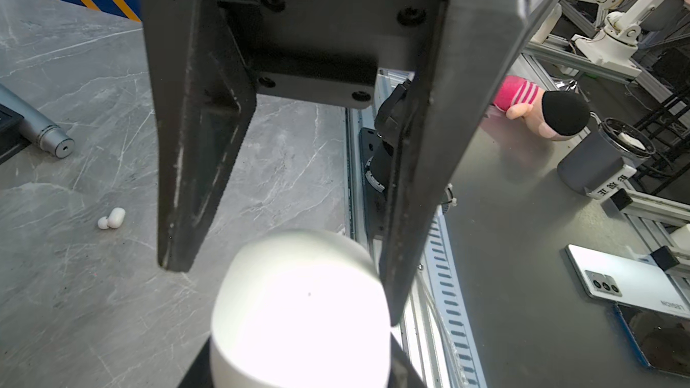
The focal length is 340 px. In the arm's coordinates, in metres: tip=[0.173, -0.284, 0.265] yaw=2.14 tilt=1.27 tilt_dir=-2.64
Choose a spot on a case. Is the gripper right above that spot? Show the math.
Case: pixel (301, 331)
Where the gripper would land: (297, 351)
Error right in the picture ≈ -0.006 m
Error up in the picture ≈ -0.006 m (as if seen from straight overhead; perspective puts the point's pixel above the landing spot)
Picture right, in the arm's axes = (cos(yaw), sin(yaw)) = (cos(2.14), sin(2.14)) = (-0.539, 0.842)
Picture up, in the arm's axes = (-sin(yaw), cos(yaw)) = (-0.842, -0.539)
Move = error right · picture right + error up · picture up = -0.006 · (-0.539, 0.842) + (-0.006) · (-0.842, -0.539) = (0.008, -0.002) m
New position = tip + move = (0.173, -0.284) + (0.008, -0.002) = (0.181, -0.286) m
Distance to move = √(0.008² + (-0.002)²) = 0.008 m
Lined up (within 0.02 m)? 0.008 < 0.02, so yes
